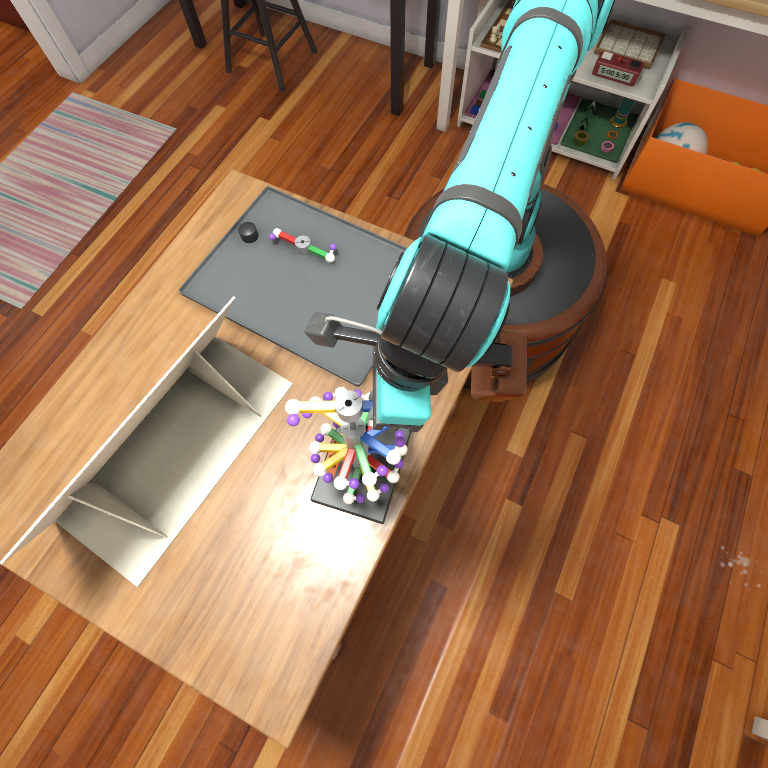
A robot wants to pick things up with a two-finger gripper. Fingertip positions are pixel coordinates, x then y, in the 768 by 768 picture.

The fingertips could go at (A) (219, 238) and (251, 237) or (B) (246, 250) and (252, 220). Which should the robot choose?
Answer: B

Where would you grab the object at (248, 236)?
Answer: [[237, 239], [262, 230]]

